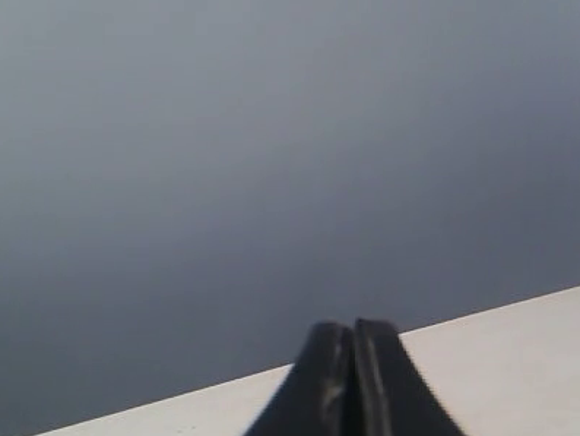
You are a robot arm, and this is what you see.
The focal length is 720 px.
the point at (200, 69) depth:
94 cm
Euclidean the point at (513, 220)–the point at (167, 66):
53 cm
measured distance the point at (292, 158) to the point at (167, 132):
17 cm
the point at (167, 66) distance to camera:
94 cm
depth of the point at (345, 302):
103 cm
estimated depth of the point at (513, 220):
102 cm
